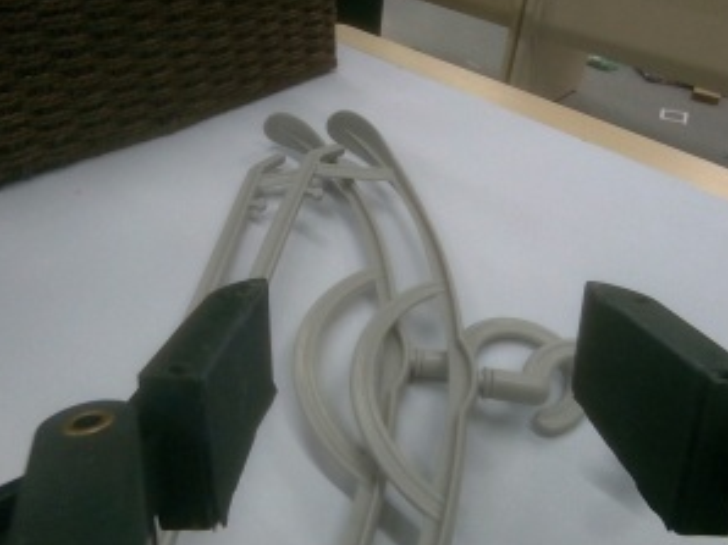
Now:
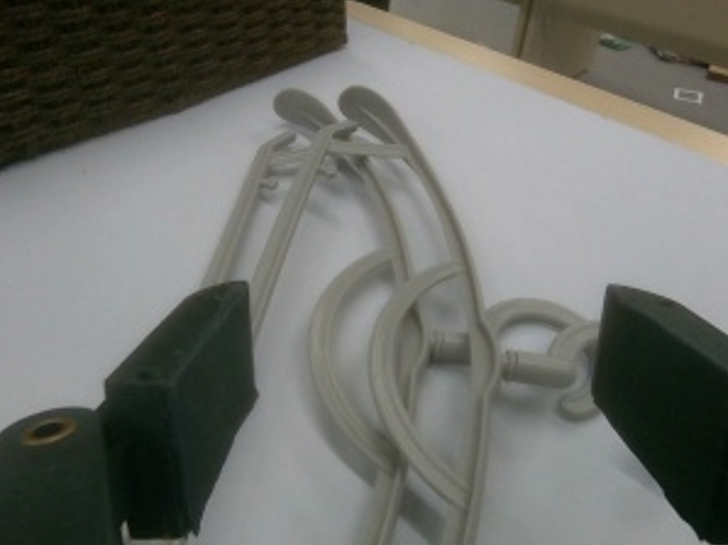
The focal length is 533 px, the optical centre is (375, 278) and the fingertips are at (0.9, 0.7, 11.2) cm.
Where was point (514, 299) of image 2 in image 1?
[492, 318]
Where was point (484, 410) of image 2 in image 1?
[460, 425]
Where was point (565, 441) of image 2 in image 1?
[540, 456]
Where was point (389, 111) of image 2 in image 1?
[375, 135]
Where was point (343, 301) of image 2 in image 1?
[327, 320]
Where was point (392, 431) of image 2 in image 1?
[371, 446]
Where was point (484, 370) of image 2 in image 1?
[462, 386]
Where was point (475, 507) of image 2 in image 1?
[449, 518]
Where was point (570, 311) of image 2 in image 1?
[546, 330]
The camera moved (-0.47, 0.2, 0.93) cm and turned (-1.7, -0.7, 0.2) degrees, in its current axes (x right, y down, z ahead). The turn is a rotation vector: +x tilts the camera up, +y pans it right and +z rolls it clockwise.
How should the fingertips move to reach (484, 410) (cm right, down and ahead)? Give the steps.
Match in image 1: (460, 425)
Lens distortion: small
Without the rotation = (460, 425) rotated by (1.7, 0.7, -0.2) degrees = (466, 408)
Parallax in x = 466 - 484 = -18 px
Pixels from centre = 466 - 375 = 91 px
Depth = (focal length × move right - pixels from centre × move ahead) / parallax = (533 × (-0.47) - 91 × 0.93) / (-18) = (-250.51 - 84.63) / (-18) = -335.14 / (-18) = 18.6 cm
Right of the camera = (x - centre x) × depth / focal length = (484 - 375) × 18.6 / 533 = 3.8 cm
Down from the camera = (y - centre y) × depth / focal length = (410 - 278) × 18.6 / 533 = 4.6 cm
Offset = (right, down, depth) - fingertips = (3.8, 4.6, 18.6) - (0.9, 0.7, 11.2) = (2.9, 3.9, 7.4) cm
Between the fingers? no
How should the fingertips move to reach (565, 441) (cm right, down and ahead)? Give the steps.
Match in image 1: (540, 456)
Lens distortion: small
Without the rotation = (540, 456) rotated by (1.7, 0.7, -0.2) degrees = (546, 439)
Parallax in x = 546 - 565 = -19 px
Pixels from centre = 546 - 375 = 171 px
Depth = (focal length × move right - pixels from centre × move ahead) / parallax = (533 × (-0.47) - 171 × 0.93) / (-19) = (-250.51 - 159.03) / (-19) = -409.54 / (-19) = 21.6 cm
Right of the camera = (x - centre x) × depth / focal length = (565 - 375) × 21.6 / 533 = 7.7 cm
Down from the camera = (y - centre y) × depth / focal length = (441 - 278) × 21.6 / 533 = 6.6 cm
Offset = (right, down, depth) - fingertips = (7.7, 6.6, 21.6) - (0.9, 0.7, 11.2) = (6.8, 5.9, 10.4) cm
Between the fingers? no
